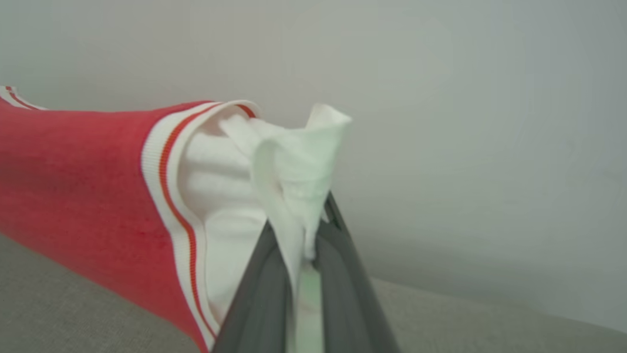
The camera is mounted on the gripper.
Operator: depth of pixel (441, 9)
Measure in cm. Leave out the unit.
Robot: 21.6
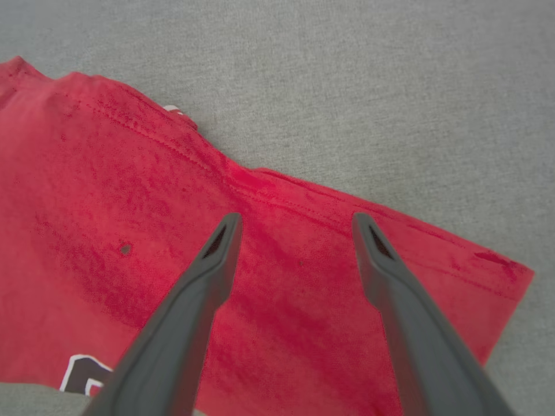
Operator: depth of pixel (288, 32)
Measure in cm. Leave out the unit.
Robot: 20.0
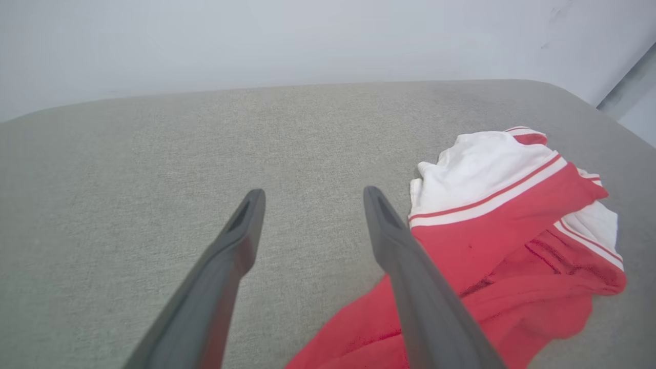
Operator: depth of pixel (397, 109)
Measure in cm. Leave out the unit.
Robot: 38.6
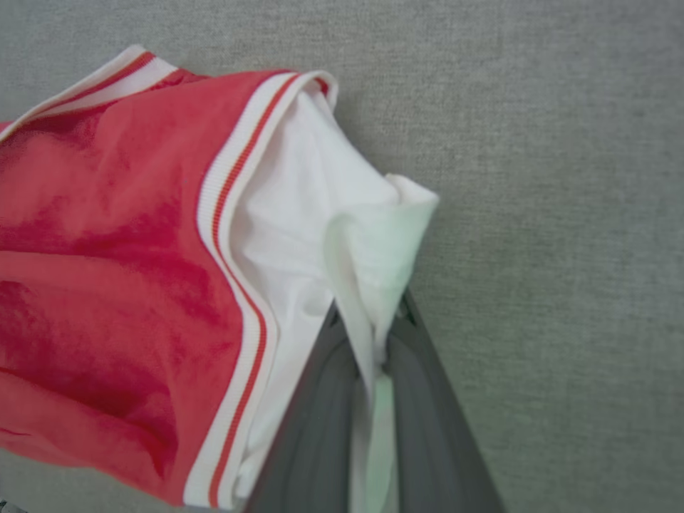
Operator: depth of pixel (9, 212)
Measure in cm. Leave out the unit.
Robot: 17.6
